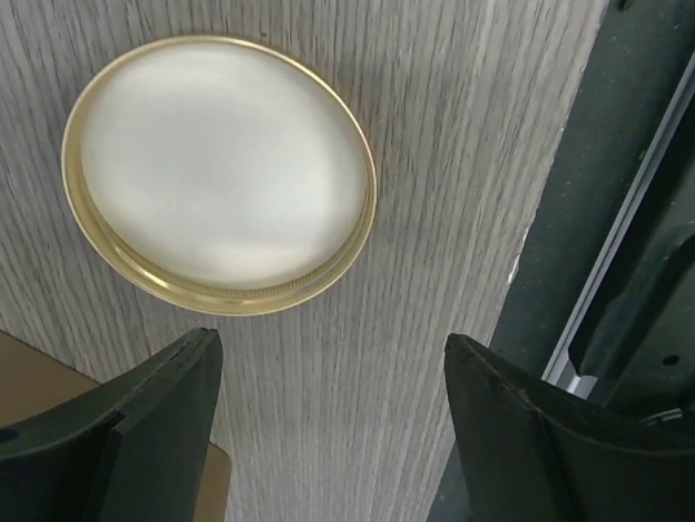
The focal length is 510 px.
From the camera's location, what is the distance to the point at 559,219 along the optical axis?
18.5 cm

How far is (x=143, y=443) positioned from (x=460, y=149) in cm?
11.1

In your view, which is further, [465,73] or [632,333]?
[632,333]

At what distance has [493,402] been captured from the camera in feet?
0.333

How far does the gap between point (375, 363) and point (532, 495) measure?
12.0 cm

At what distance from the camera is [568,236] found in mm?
189

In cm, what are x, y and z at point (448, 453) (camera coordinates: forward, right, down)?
(23.9, 4.8, 9.2)

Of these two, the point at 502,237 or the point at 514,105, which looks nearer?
the point at 514,105

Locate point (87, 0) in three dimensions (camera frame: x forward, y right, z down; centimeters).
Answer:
(12.1, -6.2, -6.2)

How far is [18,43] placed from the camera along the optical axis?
12.6 cm

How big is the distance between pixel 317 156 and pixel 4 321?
0.130m

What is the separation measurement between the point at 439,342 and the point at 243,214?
9.0 centimetres

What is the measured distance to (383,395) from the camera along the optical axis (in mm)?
212

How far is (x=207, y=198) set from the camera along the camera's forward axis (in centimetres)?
15.1

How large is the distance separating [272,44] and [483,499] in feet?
0.387

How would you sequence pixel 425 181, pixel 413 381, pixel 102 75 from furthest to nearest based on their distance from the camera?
pixel 413 381, pixel 425 181, pixel 102 75

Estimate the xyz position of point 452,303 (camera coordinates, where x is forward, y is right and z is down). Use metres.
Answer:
(0.183, 0.038, 0.015)

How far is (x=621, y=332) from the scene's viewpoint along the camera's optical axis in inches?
7.67

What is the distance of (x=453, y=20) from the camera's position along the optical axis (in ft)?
0.417

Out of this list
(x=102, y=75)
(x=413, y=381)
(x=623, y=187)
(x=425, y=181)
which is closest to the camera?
(x=102, y=75)

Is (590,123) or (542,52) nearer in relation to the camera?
(542,52)

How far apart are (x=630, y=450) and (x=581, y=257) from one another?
15.3 centimetres

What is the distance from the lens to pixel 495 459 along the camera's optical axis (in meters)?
0.101
